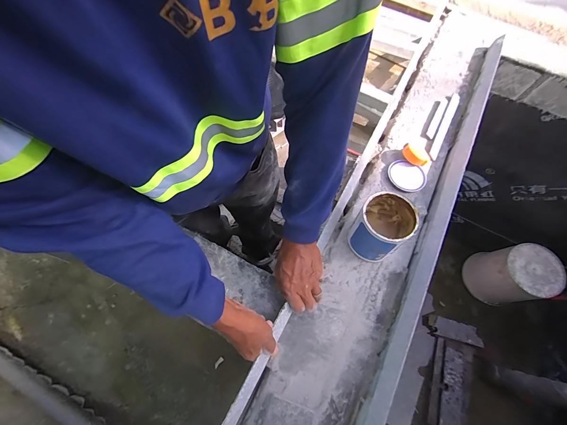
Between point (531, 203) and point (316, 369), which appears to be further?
point (531, 203)

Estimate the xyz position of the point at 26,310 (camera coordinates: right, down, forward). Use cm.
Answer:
(-145.7, 55.3, 153.9)

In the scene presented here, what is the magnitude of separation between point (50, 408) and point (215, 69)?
5.876ft

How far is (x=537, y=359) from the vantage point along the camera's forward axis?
155.4 centimetres

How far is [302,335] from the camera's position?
0.518m

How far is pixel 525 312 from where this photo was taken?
1.712 metres

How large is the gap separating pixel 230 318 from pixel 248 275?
17.6cm

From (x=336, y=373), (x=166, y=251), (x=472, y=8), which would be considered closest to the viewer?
(x=166, y=251)

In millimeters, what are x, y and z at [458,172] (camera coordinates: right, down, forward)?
(411, -94, 638)

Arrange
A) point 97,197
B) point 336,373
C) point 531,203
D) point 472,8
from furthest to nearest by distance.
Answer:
point 531,203 → point 472,8 → point 336,373 → point 97,197

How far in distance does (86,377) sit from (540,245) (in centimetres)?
246.7

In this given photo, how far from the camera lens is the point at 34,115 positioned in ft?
0.563

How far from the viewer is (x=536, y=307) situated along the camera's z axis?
167.6 cm

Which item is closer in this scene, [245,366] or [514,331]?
[245,366]

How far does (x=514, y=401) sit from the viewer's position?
1.459 m

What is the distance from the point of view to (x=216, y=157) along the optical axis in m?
0.348

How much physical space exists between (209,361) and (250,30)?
161.0 centimetres

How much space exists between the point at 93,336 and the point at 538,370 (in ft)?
8.089

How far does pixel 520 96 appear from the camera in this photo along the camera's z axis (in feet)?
3.110

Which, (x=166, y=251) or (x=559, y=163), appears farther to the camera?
(x=559, y=163)

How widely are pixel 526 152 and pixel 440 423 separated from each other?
1.326 metres

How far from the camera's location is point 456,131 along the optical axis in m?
0.733

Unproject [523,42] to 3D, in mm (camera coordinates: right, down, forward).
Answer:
(779, -551, 881)
